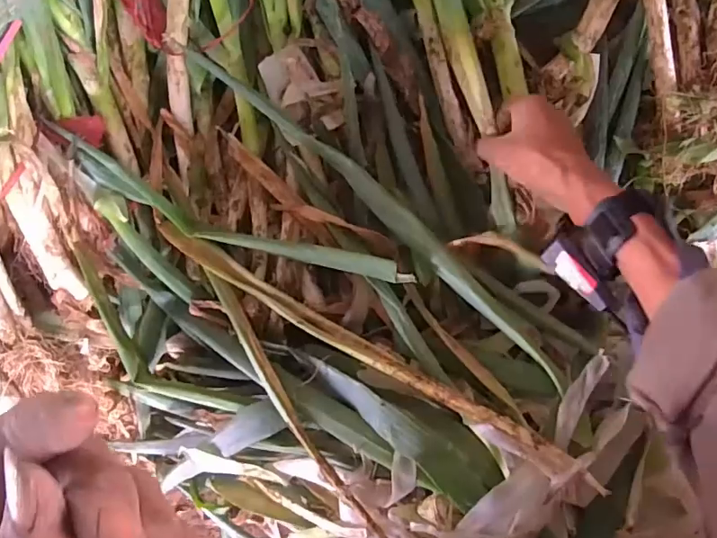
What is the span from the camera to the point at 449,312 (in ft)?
1.771

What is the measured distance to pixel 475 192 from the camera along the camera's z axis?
59.7 centimetres

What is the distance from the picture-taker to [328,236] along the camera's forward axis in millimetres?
569

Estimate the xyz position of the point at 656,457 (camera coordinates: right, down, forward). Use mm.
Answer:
(265, 164, 419)

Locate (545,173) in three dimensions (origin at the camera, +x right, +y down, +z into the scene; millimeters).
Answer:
(148, -78, 419)

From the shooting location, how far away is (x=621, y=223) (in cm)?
36.5

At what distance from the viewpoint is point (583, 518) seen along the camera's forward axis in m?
0.411

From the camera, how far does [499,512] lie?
415mm

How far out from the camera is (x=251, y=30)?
0.622 metres

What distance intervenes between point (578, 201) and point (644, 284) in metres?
0.083

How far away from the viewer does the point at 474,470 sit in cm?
43.0

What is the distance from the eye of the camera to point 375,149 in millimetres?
608

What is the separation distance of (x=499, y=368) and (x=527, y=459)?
9.9cm

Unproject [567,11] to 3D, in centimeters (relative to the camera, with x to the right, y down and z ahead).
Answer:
(25.5, -32.7, 60.4)
